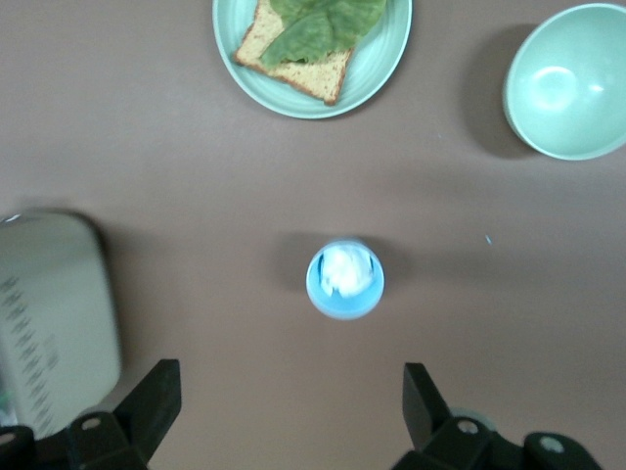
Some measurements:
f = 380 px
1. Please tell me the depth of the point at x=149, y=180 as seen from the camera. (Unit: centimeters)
45.0
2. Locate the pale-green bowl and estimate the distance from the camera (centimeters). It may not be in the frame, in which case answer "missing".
x=572, y=84, 38.2 centimetres
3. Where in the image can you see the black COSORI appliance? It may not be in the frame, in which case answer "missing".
missing
